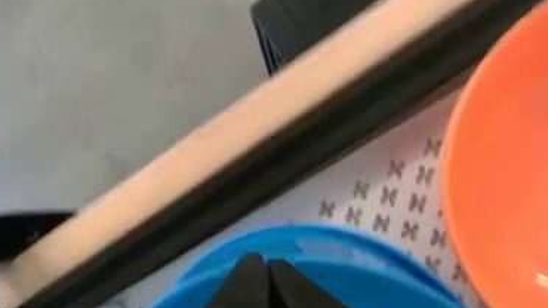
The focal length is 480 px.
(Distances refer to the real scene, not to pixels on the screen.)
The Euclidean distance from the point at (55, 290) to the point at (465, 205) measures seventeen centimetres.
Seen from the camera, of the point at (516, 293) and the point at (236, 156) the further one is the point at (236, 156).
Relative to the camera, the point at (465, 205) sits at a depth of fifteen centimetres.
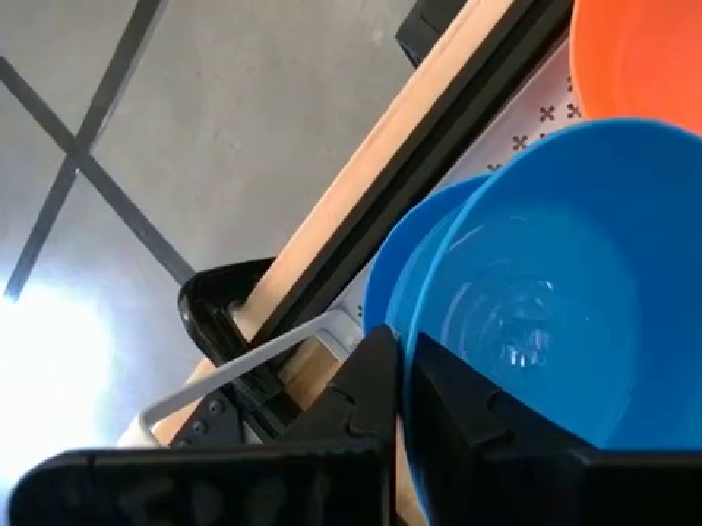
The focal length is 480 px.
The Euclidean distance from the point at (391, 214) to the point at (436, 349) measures thirteen centimetres.
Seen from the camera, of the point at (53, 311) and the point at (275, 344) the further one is the point at (53, 311).
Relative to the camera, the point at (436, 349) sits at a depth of nine centimetres.
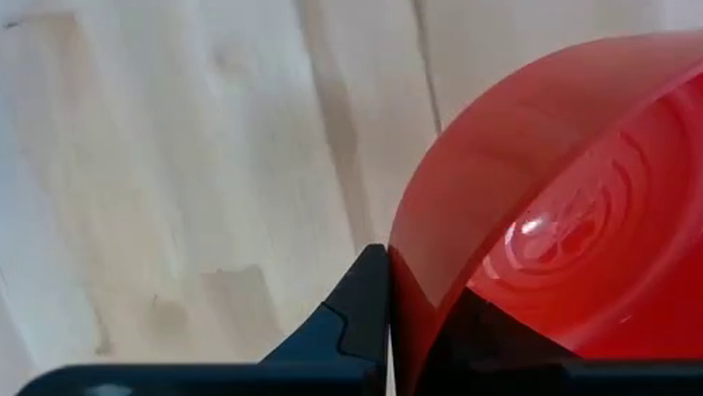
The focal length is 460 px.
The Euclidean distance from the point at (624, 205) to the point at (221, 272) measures sixteen centimetres.
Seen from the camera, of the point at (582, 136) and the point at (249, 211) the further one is the point at (249, 211).
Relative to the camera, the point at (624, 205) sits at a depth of thirteen centimetres.
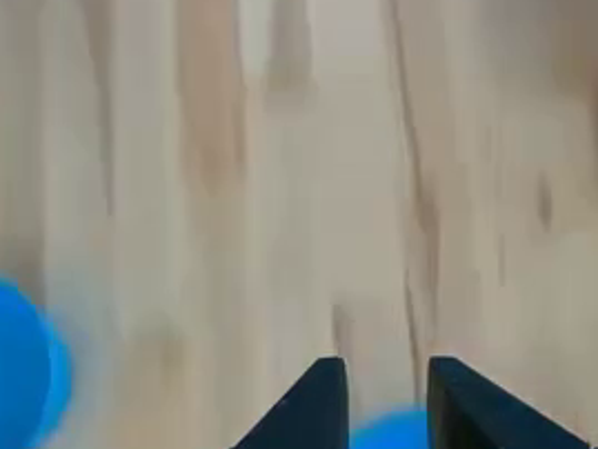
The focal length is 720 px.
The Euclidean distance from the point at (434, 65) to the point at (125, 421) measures twenty-eight centimetres.
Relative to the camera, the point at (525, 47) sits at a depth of forty-three centimetres.
